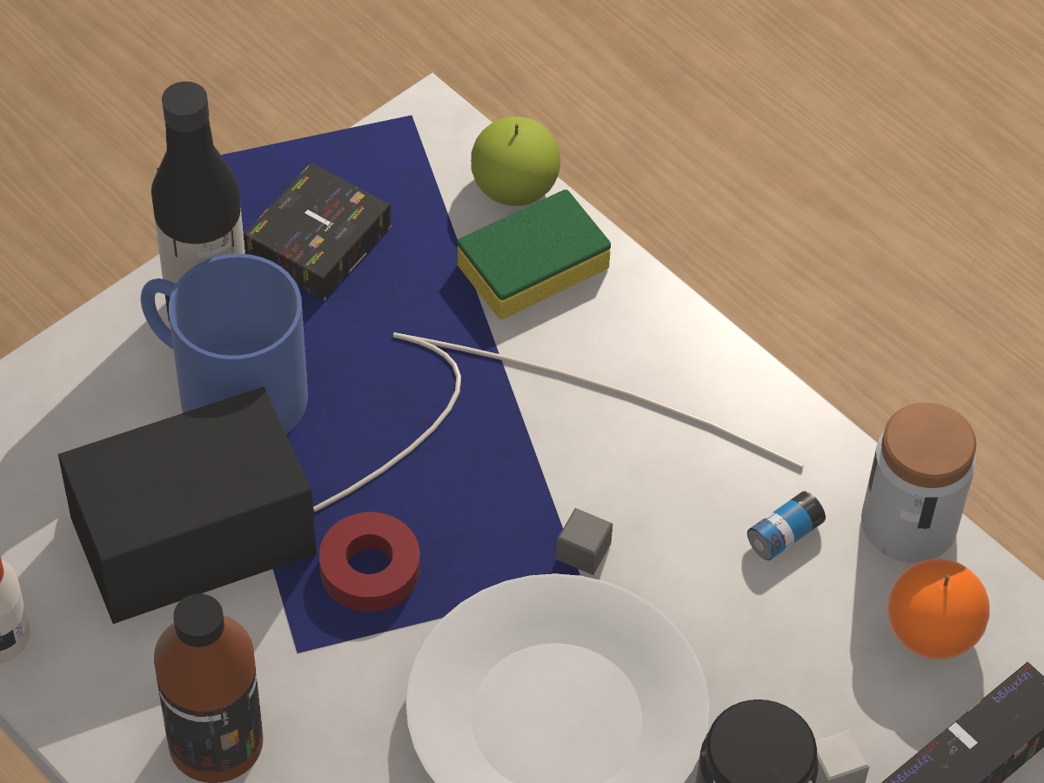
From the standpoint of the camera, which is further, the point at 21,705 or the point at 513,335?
the point at 513,335

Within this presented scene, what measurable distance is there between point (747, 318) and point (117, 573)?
1.146m

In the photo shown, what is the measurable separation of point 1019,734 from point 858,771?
108 millimetres

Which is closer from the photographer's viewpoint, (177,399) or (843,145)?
(177,399)

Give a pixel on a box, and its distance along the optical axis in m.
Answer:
(318, 230), 2.003 m

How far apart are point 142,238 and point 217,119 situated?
0.588ft

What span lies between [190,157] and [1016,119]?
1.380 metres

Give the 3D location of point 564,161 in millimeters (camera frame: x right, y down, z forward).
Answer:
(45, -246, 2923)

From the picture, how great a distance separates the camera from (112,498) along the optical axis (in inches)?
70.81

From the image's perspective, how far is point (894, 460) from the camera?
1801 mm

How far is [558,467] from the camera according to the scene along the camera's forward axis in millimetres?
1919

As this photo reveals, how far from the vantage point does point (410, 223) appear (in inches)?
80.48

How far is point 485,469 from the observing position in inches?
75.43

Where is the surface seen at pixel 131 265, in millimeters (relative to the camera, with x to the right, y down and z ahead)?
(-404, -130, 2826)

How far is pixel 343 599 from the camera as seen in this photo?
72.52 inches

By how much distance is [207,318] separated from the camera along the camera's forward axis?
192.9cm

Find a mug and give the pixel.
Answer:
(233, 324)

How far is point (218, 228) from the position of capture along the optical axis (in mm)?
1876

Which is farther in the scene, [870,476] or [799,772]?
[870,476]
